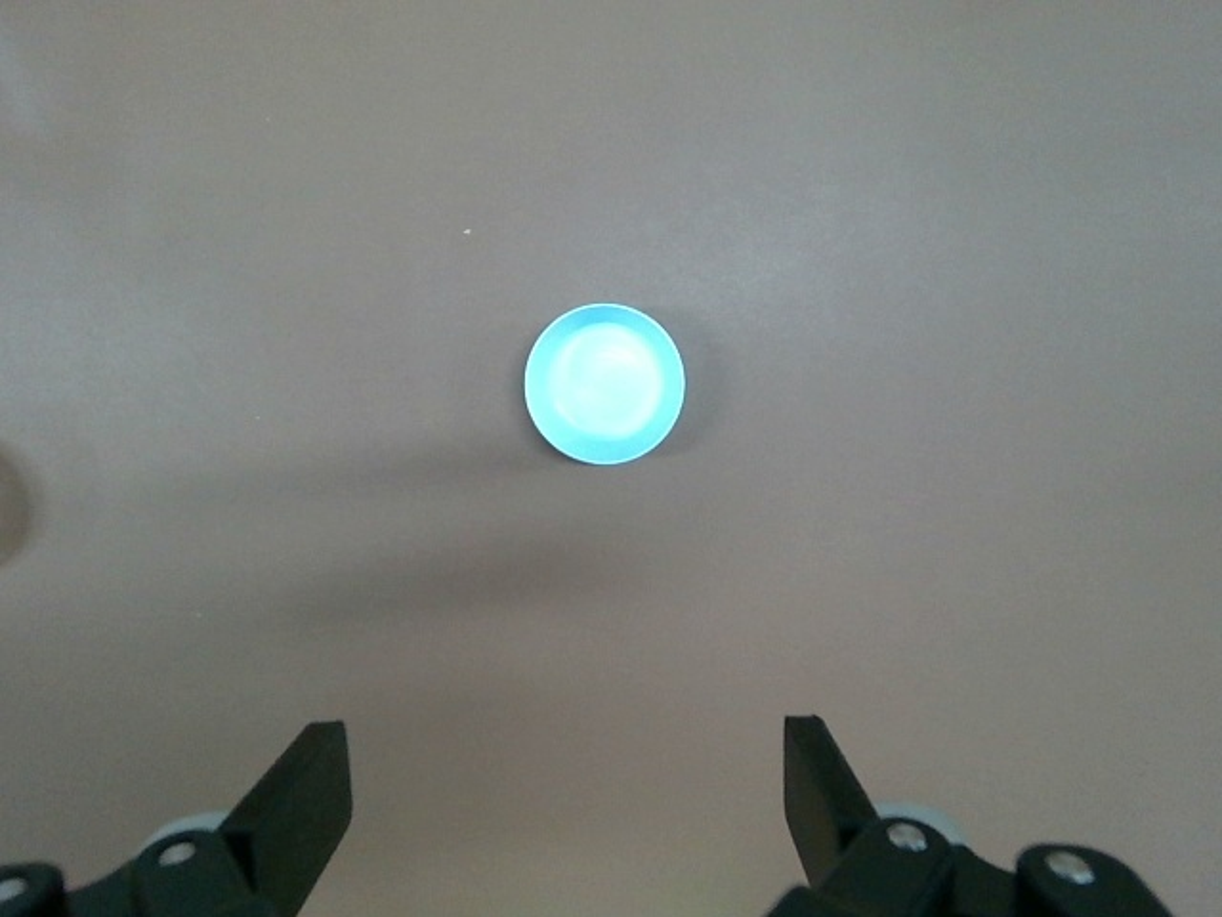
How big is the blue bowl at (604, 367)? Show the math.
Physical size ≈ 12.2 cm
Opposite edges: (605, 304), (605, 463)
Apparent size = 463 - 304 = 159 px
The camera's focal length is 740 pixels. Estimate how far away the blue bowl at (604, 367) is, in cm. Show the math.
Depth = focal length · physical size / apparent size = 740 · 12.2 / 159 = 56.8 cm
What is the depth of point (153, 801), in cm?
65.7
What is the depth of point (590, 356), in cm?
58.7
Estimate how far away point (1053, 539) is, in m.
0.609
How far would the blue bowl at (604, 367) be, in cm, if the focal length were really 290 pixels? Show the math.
Depth = focal length · physical size / apparent size = 290 · 12.2 / 159 = 22.3 cm
